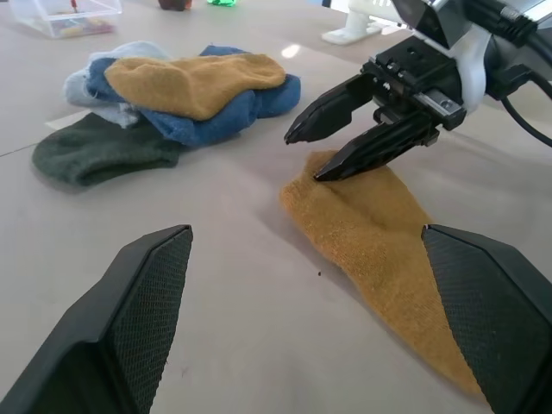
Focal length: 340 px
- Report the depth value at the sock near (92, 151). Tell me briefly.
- It's roughly 247mm from the lens.
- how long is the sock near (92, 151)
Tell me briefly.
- I'd guess 92mm.
